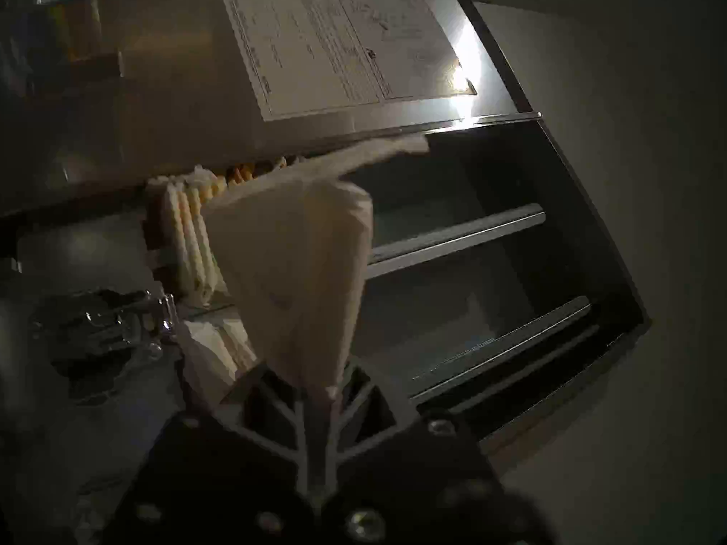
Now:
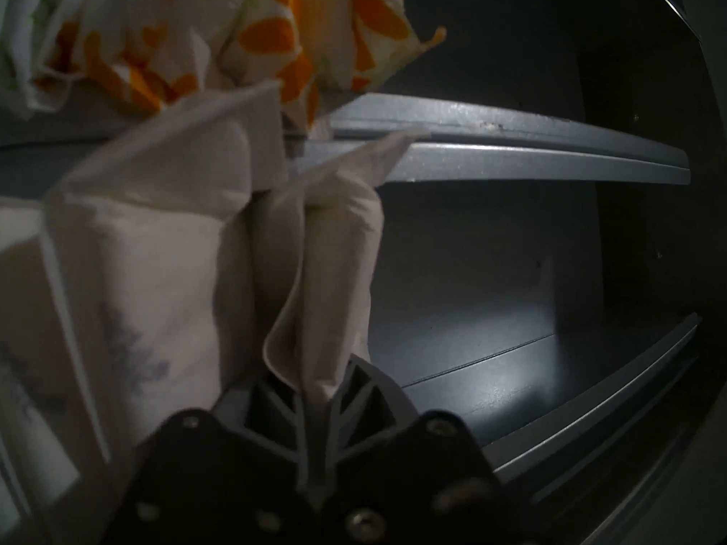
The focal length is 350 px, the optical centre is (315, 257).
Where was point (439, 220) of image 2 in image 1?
[391, 292]
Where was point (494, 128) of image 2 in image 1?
[376, 256]
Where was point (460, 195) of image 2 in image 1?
[400, 276]
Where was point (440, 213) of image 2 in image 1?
[390, 289]
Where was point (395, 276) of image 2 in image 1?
[374, 326]
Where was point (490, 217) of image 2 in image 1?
[422, 282]
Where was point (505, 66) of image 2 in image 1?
[410, 197]
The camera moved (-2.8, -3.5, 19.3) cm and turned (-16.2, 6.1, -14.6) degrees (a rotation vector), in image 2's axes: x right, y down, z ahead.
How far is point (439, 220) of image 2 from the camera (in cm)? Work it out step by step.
In image 1: (391, 292)
Lens distortion: small
Corrected for the turn = (391, 292) rotated by (16.2, -6.1, 14.6) degrees = (355, 207)
Shift in x = 355 - 439 = -84 px
Pixels from centre = 355 - 315 = 40 px
Depth = (focal length * move right - pixels from centre * move ahead) / shift = (350 * (-2.8) - 40 * 19.3) / (-84) = (-980 - 772) / (-84) = -1752 / (-84) = 20.9 cm
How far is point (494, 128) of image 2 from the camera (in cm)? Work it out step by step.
In image 1: (376, 256)
Lens distortion: too large to triangulate
Depth ≈ 11.3 cm
